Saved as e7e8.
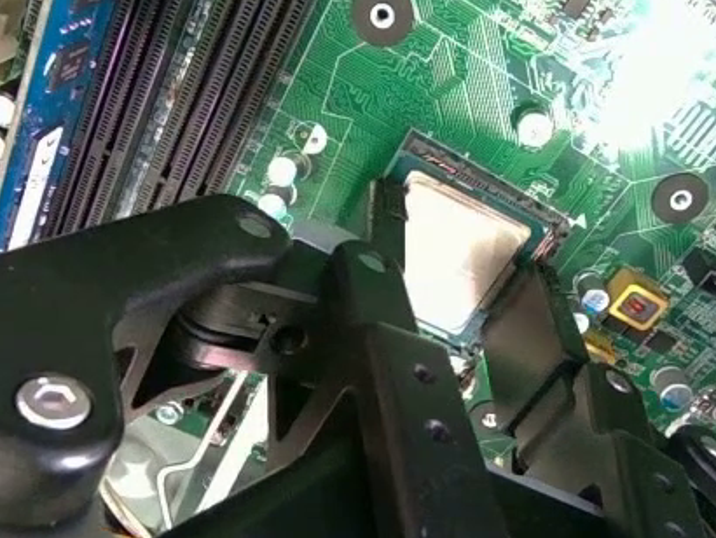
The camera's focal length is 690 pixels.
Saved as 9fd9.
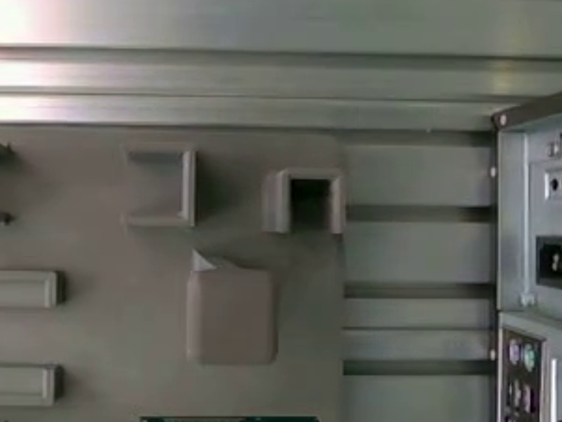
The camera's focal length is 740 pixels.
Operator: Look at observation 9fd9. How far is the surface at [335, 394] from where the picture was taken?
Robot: 385 millimetres
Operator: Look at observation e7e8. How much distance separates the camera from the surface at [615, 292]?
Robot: 156 millimetres
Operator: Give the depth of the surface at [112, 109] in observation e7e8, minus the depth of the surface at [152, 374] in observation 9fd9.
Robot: -223 millimetres
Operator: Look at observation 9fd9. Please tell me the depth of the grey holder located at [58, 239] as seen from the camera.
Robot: 363 millimetres
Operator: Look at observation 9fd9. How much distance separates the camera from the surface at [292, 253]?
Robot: 381 millimetres
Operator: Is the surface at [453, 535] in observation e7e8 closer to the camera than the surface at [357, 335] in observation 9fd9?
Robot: Yep
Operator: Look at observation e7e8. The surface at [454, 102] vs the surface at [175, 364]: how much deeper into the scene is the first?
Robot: 34 millimetres
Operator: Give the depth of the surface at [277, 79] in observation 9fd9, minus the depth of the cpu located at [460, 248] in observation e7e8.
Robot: 233 millimetres
